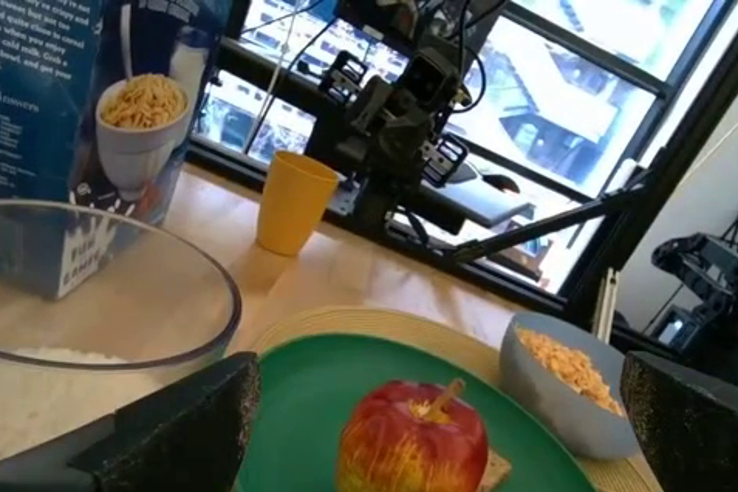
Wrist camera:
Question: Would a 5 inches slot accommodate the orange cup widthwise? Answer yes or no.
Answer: yes

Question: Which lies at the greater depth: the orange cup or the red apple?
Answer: the orange cup

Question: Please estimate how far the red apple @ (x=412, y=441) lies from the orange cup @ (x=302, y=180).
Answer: 14.5 inches

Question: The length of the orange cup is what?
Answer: 4.7 inches

